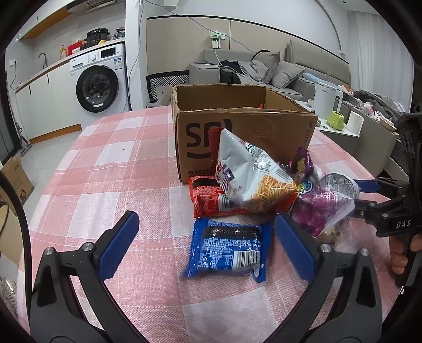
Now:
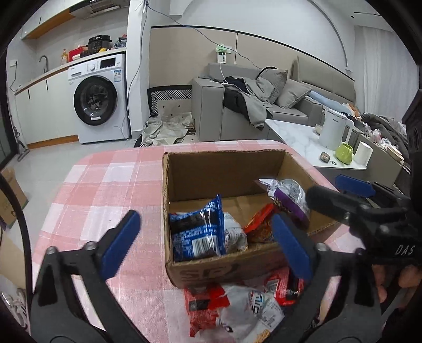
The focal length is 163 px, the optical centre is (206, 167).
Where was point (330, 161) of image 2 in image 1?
[322, 126]
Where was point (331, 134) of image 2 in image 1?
[322, 104]
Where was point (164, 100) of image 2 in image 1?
[162, 86]
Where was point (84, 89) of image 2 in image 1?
[85, 79]
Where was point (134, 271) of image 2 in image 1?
[143, 175]
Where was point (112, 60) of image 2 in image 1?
[112, 49]
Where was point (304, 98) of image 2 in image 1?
[297, 78]
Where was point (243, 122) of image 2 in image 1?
hidden
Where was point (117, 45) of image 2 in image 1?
[116, 36]
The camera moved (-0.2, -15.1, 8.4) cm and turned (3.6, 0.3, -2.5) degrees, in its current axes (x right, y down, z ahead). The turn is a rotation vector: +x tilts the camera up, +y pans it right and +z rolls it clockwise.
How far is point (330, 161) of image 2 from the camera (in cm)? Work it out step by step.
Match in image 1: (322, 126)
Lens distortion: too large to triangulate
Depth by eye ~ 79.7 cm
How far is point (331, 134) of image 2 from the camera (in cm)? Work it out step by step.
Match in image 1: (322, 104)
Lens distortion: too large to triangulate
Depth by eye ~ 92.5 cm
